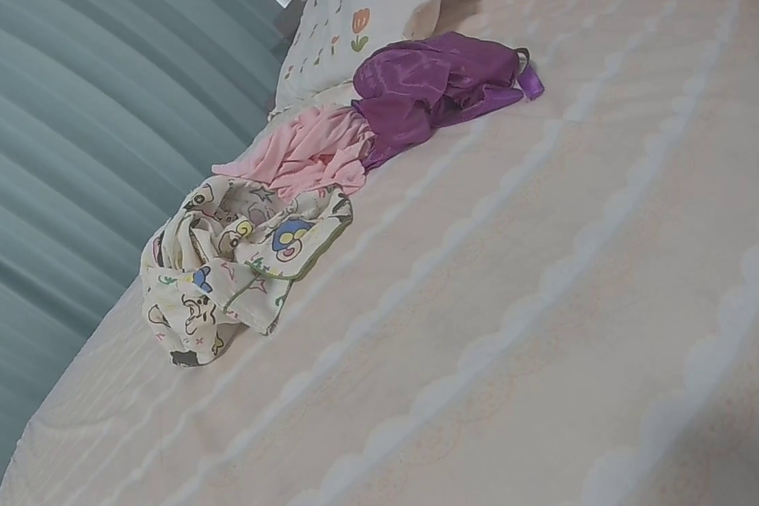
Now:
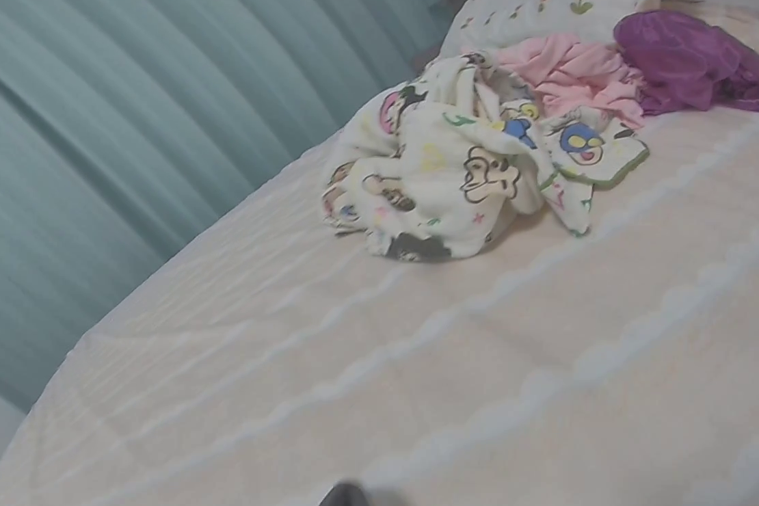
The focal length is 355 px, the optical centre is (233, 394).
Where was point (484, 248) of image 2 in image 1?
[217, 354]
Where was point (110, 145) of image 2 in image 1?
[14, 245]
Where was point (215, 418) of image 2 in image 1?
[92, 499]
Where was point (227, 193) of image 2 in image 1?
[125, 263]
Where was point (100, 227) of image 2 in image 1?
[22, 319]
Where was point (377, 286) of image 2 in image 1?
[169, 388]
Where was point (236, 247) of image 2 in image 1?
[120, 338]
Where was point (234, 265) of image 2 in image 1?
[116, 358]
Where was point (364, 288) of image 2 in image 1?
[163, 390]
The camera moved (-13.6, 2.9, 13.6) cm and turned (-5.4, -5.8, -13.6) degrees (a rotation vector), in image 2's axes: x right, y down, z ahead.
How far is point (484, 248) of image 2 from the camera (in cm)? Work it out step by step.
Match in image 1: (217, 354)
Lens distortion: too large to triangulate
Depth by eye ≈ 19.7 cm
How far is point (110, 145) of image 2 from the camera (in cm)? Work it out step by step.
Match in image 1: (14, 245)
Lens distortion: too large to triangulate
Depth by eye ≈ 120.0 cm
